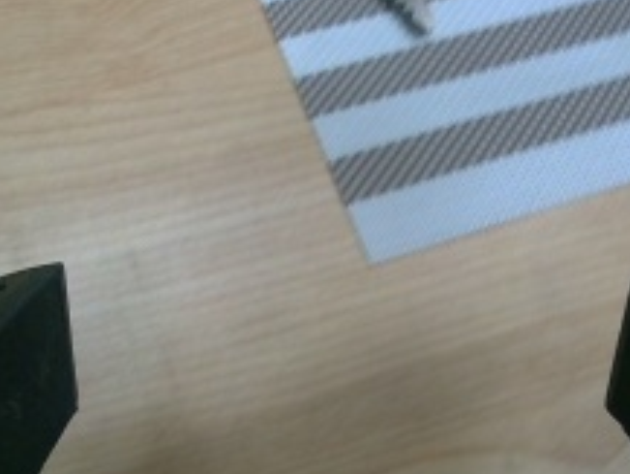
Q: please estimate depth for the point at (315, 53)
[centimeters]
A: approximately 15.3 centimeters
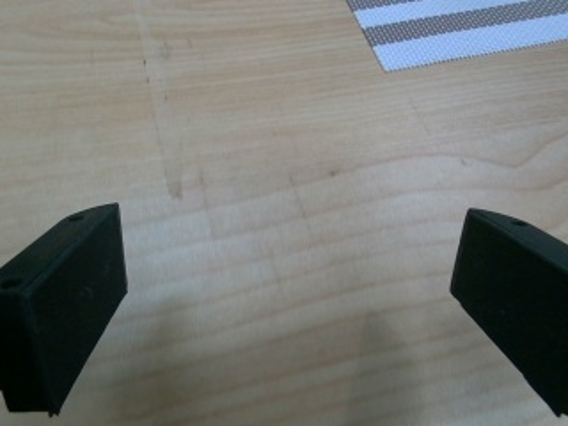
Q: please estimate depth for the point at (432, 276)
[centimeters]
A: approximately 12.5 centimeters
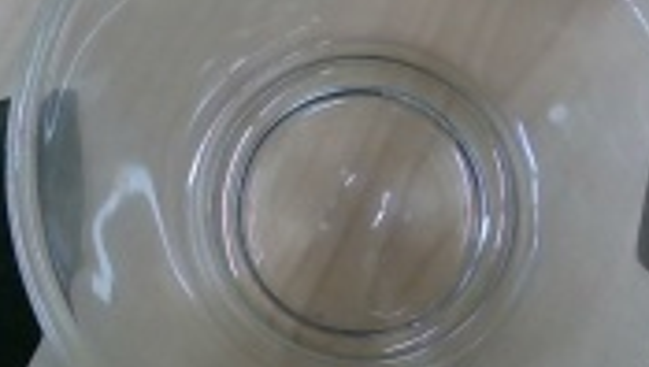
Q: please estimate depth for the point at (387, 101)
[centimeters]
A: approximately 15.7 centimeters
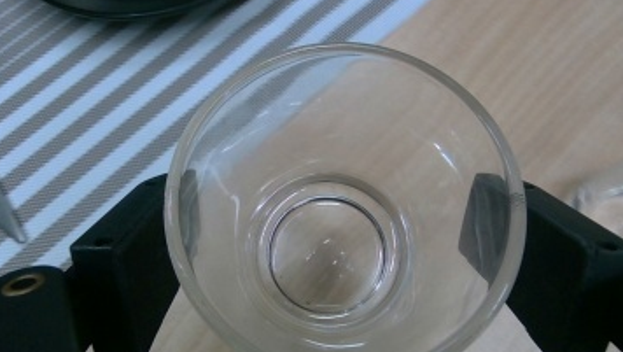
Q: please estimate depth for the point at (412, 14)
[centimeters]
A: approximately 23.7 centimeters
